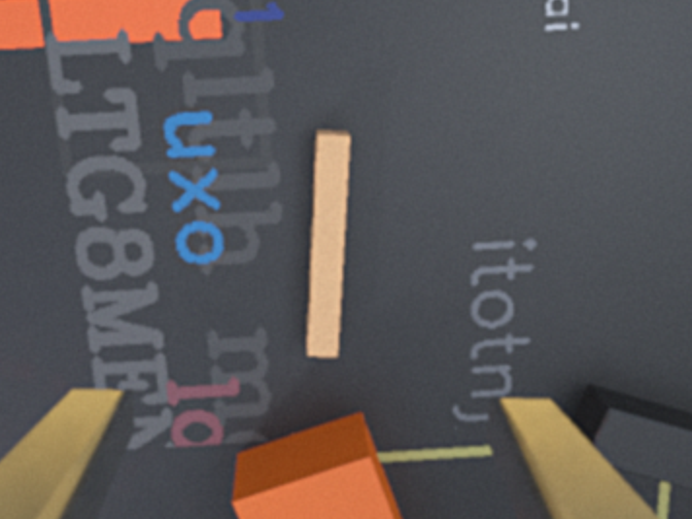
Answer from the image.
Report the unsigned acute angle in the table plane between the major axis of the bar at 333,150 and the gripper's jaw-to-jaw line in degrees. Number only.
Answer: 89
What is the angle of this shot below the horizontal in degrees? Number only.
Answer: 72
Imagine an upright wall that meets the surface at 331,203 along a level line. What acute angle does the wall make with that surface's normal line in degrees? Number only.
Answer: 0
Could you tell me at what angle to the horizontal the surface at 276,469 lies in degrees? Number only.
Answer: 90
